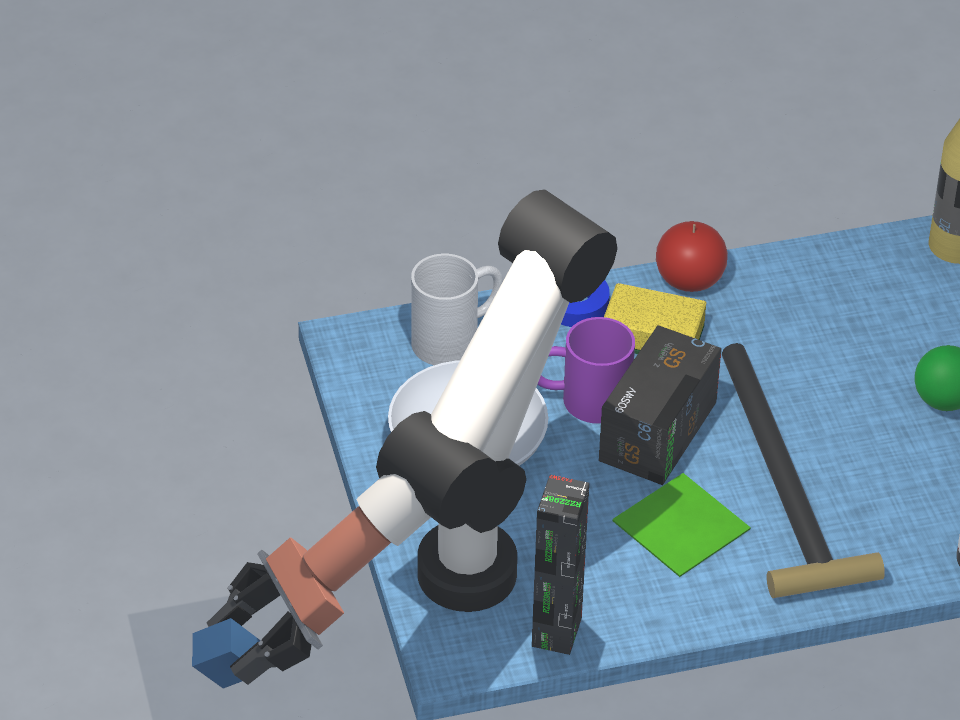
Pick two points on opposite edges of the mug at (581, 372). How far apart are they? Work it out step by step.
True size ≈ 10.0 cm
Edges: (565, 406), (610, 318)
Size in the image = sqrt((610 - 565)^2 + (406 - 318)^2) = 99 px
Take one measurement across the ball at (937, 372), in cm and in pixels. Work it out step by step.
True size ≈ 6.1 cm
Edges: (937, 347), (937, 408)
Size in the image = 408 - 347 = 61 px
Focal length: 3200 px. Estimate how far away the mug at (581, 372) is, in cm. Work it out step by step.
Depth = focal length * true size / size in the image = 3200 * 10.0 / 99 = 323.2 cm
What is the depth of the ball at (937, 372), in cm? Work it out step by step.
Depth = focal length * true size / size in the image = 3200 * 6.1 / 61 = 320.0 cm
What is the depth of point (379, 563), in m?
3.090
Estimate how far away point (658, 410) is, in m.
3.130
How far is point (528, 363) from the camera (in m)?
2.832
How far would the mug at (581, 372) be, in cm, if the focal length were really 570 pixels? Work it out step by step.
Depth = focal length * true size / size in the image = 570 * 10.0 / 99 = 57.6 cm
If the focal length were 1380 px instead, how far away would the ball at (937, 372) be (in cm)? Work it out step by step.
Depth = focal length * true size / size in the image = 1380 * 6.1 / 61 = 138.0 cm
